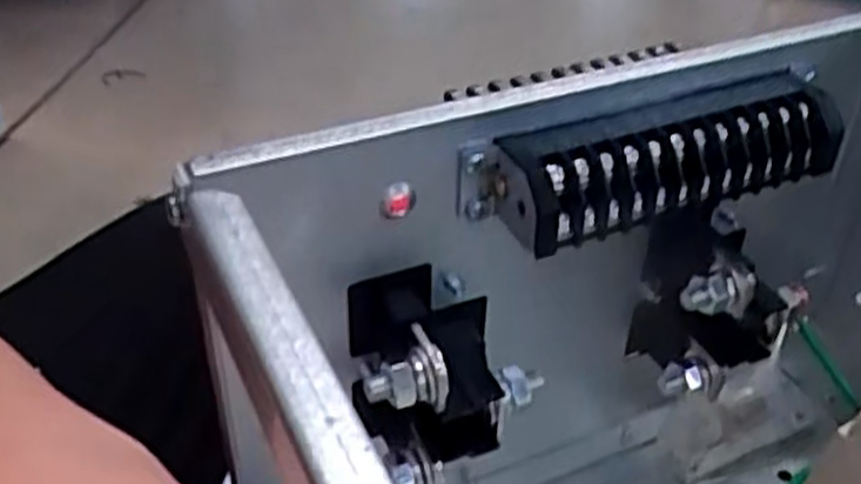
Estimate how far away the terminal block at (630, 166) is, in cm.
27.1
